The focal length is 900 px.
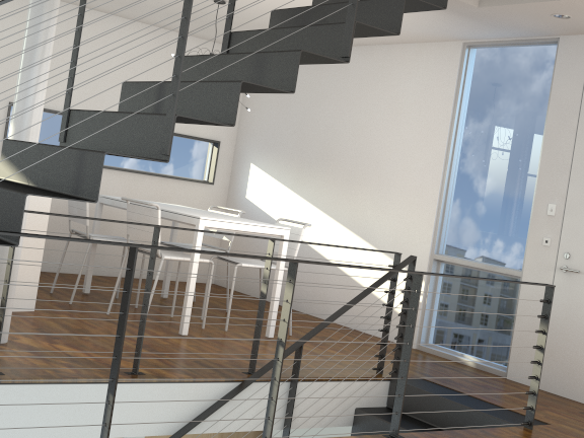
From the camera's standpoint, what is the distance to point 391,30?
12.1 feet

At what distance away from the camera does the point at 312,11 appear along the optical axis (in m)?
4.12

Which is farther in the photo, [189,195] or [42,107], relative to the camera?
[189,195]

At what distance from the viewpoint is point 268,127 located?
26.3 feet

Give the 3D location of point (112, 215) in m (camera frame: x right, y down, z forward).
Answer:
(-1.55, -0.03, 7.68)

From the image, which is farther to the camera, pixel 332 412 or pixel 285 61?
pixel 332 412

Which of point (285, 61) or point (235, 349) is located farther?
point (235, 349)

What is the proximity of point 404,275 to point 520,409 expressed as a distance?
1.82 meters

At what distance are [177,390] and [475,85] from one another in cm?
322

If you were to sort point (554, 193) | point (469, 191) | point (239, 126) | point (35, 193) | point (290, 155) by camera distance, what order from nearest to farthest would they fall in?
1. point (35, 193)
2. point (554, 193)
3. point (469, 191)
4. point (290, 155)
5. point (239, 126)

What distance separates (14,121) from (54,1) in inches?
24.5

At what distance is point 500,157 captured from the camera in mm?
6066

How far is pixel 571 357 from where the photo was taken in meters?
5.43

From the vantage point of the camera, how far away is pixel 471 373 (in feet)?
18.9

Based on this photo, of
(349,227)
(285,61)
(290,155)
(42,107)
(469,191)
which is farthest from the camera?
(290,155)

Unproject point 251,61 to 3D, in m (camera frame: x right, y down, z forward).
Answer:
(-0.16, -0.64, 3.60)

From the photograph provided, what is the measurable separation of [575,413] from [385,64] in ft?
10.0

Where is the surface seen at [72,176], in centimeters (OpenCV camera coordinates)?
(-76, -15, 308)

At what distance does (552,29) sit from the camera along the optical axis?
219 inches

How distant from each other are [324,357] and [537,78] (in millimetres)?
2285

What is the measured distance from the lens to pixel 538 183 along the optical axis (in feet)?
18.8

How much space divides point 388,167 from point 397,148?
164mm

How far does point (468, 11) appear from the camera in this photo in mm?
5412
